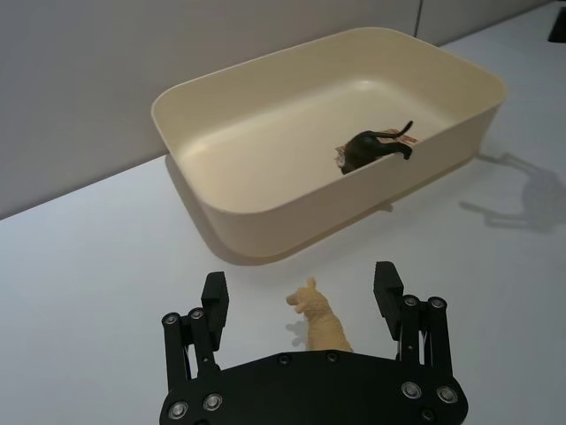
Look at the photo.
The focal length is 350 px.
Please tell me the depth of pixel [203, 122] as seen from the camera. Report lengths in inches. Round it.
about 18 inches
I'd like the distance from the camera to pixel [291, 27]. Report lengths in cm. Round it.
about 46 centimeters
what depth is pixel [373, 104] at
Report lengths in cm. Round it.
about 51 centimeters
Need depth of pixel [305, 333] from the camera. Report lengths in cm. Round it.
about 28 centimeters
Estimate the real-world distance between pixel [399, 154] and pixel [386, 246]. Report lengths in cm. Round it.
about 9 centimeters
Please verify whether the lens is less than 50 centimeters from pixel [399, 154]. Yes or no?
yes
